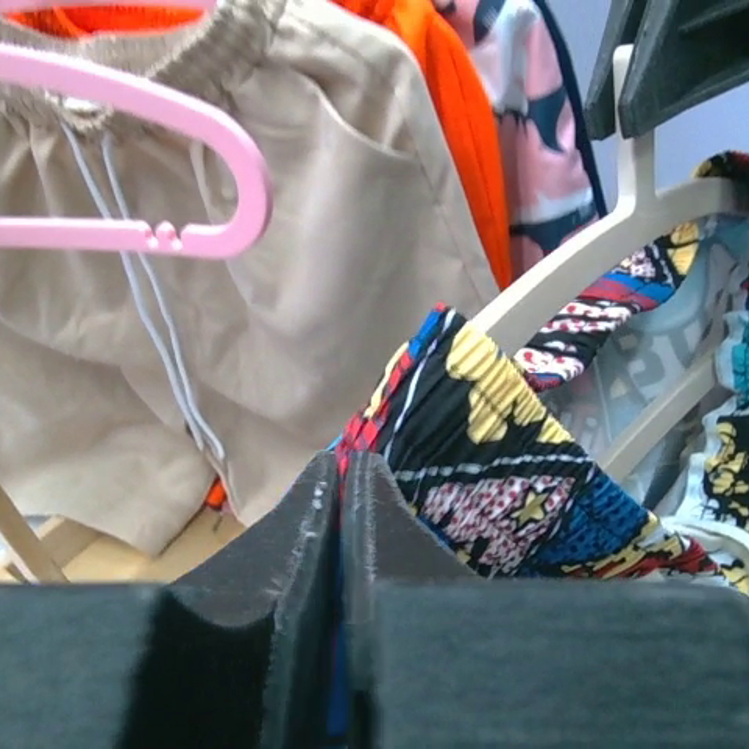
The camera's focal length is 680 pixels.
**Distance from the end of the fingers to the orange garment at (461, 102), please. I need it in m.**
0.360

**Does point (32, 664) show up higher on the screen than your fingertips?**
no

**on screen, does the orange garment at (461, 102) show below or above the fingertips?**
above

